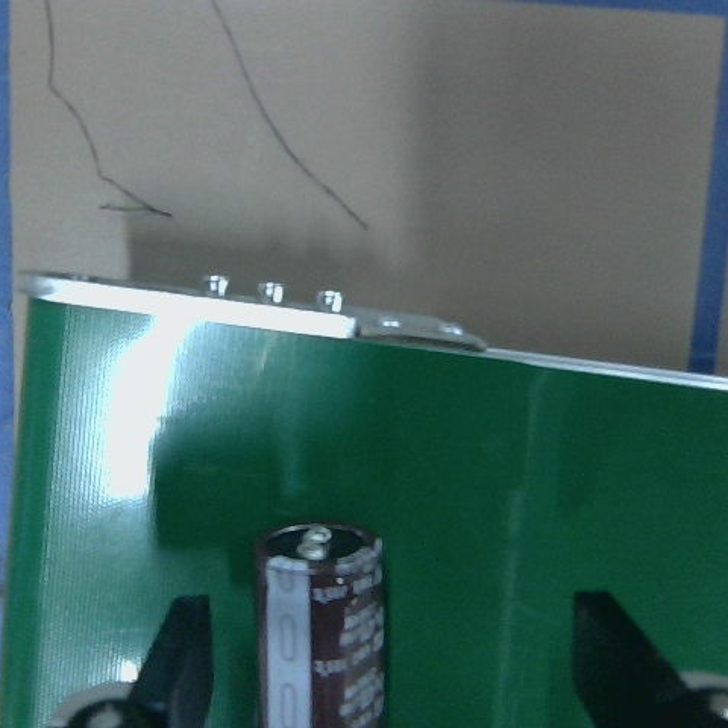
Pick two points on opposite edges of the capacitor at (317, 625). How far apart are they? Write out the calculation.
True size ≈ 3.0 cm
Opposite edges: (258, 625), (384, 625)
Size in pixels = 384 − 258 = 126 px
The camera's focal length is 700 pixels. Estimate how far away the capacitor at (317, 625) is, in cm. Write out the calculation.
Depth = focal length × true size / size in pixels = 700 × 3.0 / 126 = 16.7 cm
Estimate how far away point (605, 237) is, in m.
0.240
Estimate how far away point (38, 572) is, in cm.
17.7
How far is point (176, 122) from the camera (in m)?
0.228
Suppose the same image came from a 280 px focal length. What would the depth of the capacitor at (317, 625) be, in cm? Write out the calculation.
Depth = focal length × true size / size in pixels = 280 × 3.0 / 126 = 6.7 cm
